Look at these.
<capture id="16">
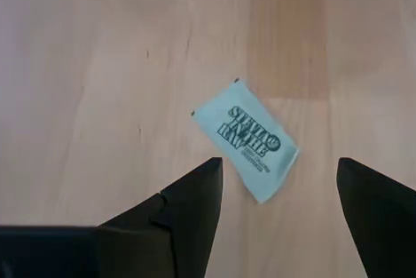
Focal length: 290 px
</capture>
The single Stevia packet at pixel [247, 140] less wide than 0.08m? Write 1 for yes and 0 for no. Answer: 1
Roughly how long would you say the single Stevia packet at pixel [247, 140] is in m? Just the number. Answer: 0.060
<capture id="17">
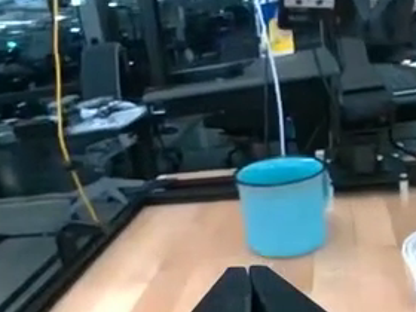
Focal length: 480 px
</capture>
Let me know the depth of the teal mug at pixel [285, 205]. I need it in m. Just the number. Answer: 0.537
